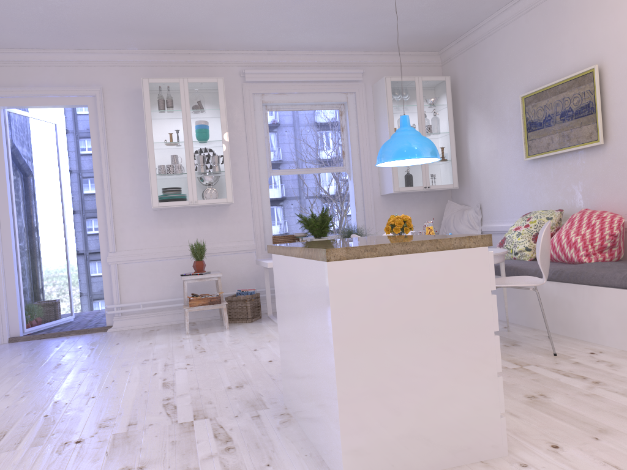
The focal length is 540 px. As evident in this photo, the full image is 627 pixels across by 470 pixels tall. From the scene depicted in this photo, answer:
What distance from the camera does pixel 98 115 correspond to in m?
5.67

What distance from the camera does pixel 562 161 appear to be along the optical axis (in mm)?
4829

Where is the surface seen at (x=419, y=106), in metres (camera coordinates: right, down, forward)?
(1.21, -1.47, 6.21)

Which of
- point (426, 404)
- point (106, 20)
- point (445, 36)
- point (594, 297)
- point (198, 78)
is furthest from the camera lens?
point (445, 36)

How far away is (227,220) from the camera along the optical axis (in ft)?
19.8

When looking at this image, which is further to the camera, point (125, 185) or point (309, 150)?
point (309, 150)

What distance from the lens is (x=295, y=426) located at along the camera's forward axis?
2529 mm

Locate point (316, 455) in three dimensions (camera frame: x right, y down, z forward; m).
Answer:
(0.01, 0.89, 2.20)

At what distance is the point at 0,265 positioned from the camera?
5.43m

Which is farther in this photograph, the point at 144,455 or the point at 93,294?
the point at 93,294

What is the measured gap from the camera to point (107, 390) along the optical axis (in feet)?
11.2

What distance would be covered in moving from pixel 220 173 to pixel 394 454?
4.14 meters

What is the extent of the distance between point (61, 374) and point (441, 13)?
469cm

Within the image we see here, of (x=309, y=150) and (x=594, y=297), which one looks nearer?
(x=594, y=297)

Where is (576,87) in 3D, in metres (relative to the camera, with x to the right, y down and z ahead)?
(2.18, -1.22, 4.51)

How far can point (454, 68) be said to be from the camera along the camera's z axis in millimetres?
6452

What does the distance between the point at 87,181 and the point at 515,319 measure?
7.03m

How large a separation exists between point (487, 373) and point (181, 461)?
1.28 metres

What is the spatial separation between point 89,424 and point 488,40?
5.19m

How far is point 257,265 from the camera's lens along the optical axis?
6.11 m

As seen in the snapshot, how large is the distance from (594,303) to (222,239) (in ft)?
12.4

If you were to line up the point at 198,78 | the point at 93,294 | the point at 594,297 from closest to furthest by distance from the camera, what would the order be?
the point at 594,297 < the point at 198,78 < the point at 93,294

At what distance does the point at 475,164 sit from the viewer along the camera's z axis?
6174 millimetres
